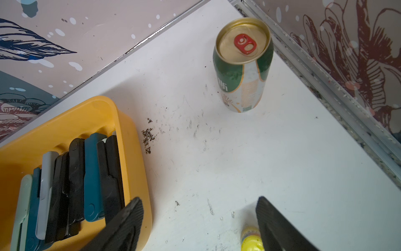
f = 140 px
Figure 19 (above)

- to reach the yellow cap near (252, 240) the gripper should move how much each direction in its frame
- Right: 6.0 cm; down: 9.7 cm; forward: 2.7 cm.
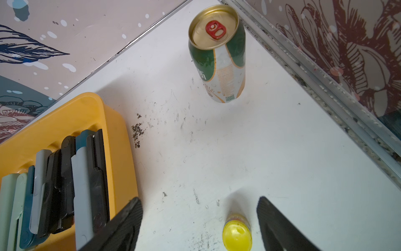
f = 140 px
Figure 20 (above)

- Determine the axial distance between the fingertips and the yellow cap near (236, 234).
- 2.8 cm.
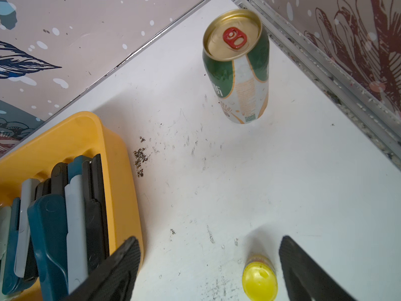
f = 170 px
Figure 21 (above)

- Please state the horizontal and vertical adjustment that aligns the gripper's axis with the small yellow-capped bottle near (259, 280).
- Right: 4.7 cm; down: 8.9 cm.
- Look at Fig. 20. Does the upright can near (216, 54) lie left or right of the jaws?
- Right.
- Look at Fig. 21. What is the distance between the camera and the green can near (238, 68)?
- 14.9 cm.
